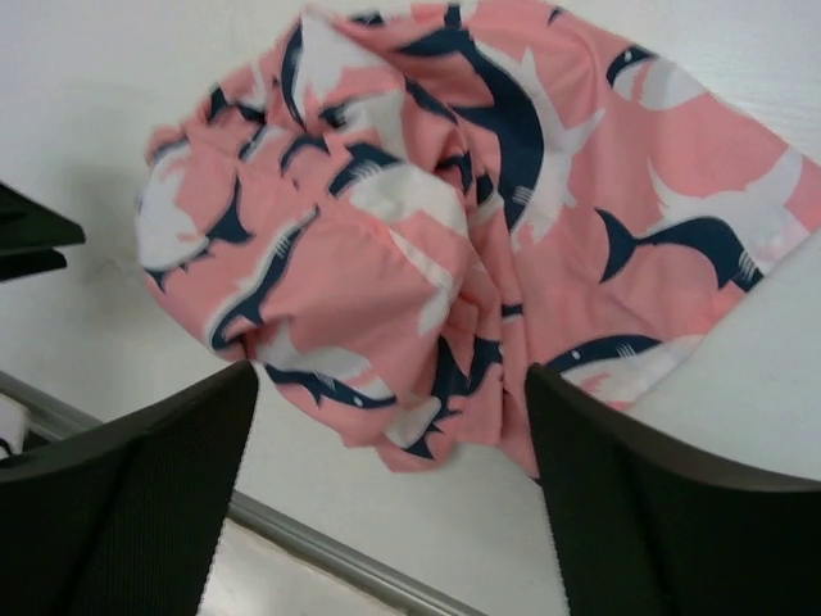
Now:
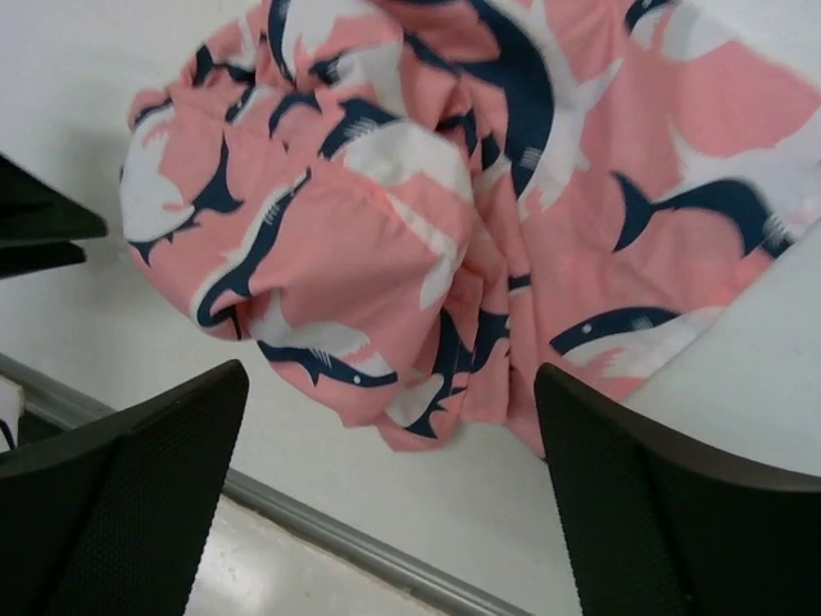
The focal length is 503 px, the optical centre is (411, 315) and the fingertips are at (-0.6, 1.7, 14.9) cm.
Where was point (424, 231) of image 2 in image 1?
[423, 264]
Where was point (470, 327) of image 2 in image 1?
[465, 353]
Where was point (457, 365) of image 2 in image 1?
[453, 388]
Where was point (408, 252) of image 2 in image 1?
[408, 283]
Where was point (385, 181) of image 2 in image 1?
[388, 218]
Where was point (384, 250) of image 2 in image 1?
[386, 282]
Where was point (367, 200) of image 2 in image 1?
[371, 236]
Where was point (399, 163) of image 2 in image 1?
[401, 202]
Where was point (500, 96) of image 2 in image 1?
[494, 140]
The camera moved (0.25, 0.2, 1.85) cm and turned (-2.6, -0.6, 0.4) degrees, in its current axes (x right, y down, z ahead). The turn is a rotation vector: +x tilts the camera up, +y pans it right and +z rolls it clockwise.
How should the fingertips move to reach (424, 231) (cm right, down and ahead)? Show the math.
In image 1: (423, 264)
Lens distortion: small
Corrected for the turn = (423, 264) rotated by (2.6, 0.6, -0.4) degrees = (428, 241)
Shift in y = 241 - 231 = 10 px
Pixels from centre = 241 - 315 = -74 px
Depth = (focal length · move down - pixels from centre · move ahead) / shift = (503 · 0.2 - (-74) · 1.85) / 10 = (100.6 - (-136.9)) / 10 = 237.5 / 10 = 23.8 cm
Right of the camera = (x - centre x) · depth / focal length = (424 - 411) · 23.8 / 503 = 0.6 cm
Down from the camera = (y - centre y) · depth / focal length = (231 - 315) · 23.8 / 503 = -4.0 cm
Offset = (right, down, depth) - fingertips = (0.6, -4.0, 23.8) - (-0.6, 1.7, 14.9) = (1.2, -5.7, 8.9) cm
Would closing now pinch that exact spot? no
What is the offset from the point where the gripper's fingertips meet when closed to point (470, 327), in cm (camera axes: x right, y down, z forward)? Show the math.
In image 1: (465, 353)
Lens distortion: small
Corrected for the turn = (465, 353) rotated by (2.6, 0.6, -0.4) degrees = (470, 330)
Shift in y = 330 - 327 = 3 px, too small to triangulate
Depth ≈ 31.8 cm
Right of the camera = (x - centre x) · depth / focal length = (470 - 411) · 31.8 / 503 = 3.7 cm
Down from the camera = (y - centre y) · depth / focal length = (327 - 315) · 31.8 / 503 = 0.8 cm
Offset = (right, down, depth) - fingertips = (3.7, 0.8, 31.8) - (-0.6, 1.7, 14.9) = (4.3, -0.9, 16.9) cm
Would closing now pinch that exact spot? no
